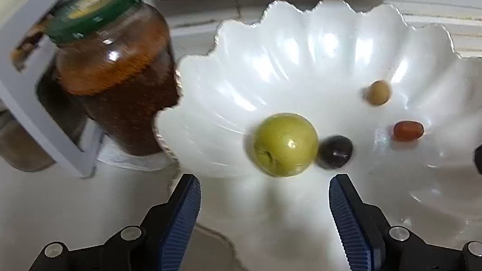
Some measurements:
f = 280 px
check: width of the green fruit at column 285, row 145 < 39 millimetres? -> No
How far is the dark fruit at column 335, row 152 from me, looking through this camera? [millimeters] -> 207 millimetres
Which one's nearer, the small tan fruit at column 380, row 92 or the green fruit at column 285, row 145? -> The green fruit
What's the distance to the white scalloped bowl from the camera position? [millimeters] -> 214 millimetres
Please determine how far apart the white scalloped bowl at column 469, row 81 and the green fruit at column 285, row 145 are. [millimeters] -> 189 millimetres
